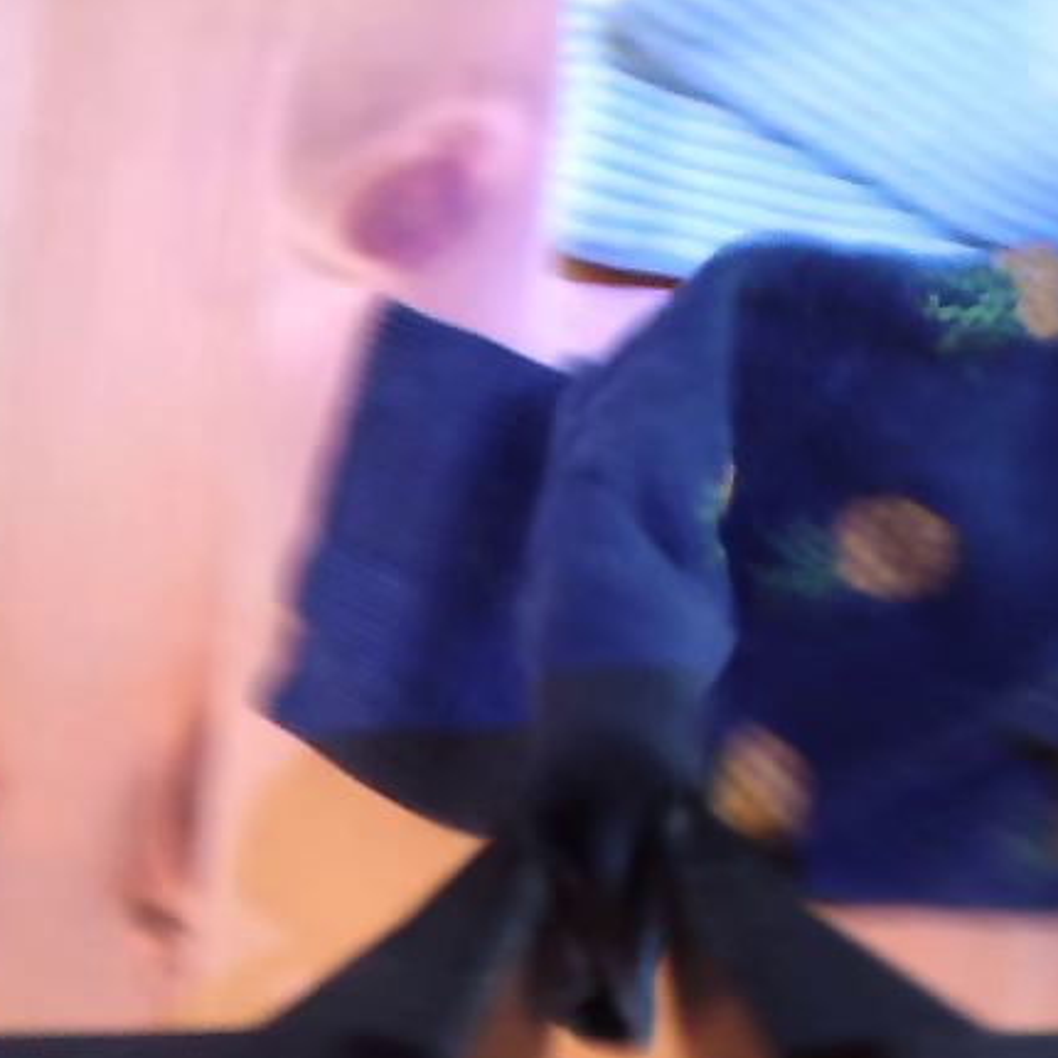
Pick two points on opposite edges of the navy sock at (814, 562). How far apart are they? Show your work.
True size ≈ 9.7 cm
Edge pixels: (805, 885), (824, 248)
Apparent size = sqrt((824 - 805)^2 + (885 - 248)^2) = 637 px
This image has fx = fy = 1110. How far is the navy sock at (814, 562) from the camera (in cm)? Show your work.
Depth = focal length * true size / apparent size = 1110 * 9.7 / 637 = 16.9 cm
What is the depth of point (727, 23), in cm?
19.8
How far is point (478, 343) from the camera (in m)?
0.198
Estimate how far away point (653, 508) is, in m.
0.135
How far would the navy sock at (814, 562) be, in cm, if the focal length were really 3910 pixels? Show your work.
Depth = focal length * true size / apparent size = 3910 * 9.7 / 637 = 59.5 cm
